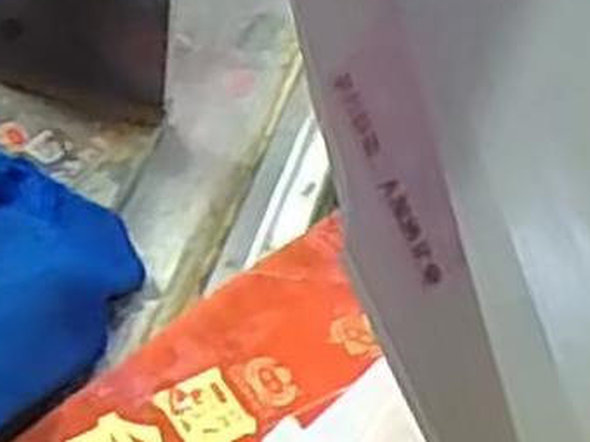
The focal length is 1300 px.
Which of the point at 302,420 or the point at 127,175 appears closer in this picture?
the point at 302,420

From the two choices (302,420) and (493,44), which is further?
(302,420)

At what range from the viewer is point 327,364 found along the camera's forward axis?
0.50m

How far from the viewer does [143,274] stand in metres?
0.53

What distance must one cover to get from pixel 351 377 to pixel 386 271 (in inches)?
9.15

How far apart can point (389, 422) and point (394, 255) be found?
220 millimetres

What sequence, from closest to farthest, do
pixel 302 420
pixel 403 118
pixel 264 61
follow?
pixel 403 118 < pixel 302 420 < pixel 264 61

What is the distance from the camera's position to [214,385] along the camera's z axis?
0.49 metres

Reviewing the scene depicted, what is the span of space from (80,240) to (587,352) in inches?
11.92

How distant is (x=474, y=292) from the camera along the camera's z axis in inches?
10.04

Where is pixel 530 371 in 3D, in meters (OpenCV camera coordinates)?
(0.043, 0.028, 0.243)

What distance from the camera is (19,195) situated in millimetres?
512

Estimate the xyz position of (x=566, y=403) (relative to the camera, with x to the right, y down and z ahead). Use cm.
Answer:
(4.8, 3.2, 23.6)

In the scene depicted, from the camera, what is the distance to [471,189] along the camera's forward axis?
253 mm

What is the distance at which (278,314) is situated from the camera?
0.51 meters

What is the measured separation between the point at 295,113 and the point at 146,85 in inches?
3.13

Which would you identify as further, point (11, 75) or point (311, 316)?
point (11, 75)

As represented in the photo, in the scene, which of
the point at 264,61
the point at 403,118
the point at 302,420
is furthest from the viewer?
the point at 264,61

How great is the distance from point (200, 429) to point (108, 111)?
16.3 centimetres

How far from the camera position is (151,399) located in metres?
0.48

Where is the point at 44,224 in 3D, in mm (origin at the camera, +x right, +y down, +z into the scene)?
(-98, 1, 504)

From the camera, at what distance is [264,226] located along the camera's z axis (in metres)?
0.54

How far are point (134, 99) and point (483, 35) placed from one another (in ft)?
1.09
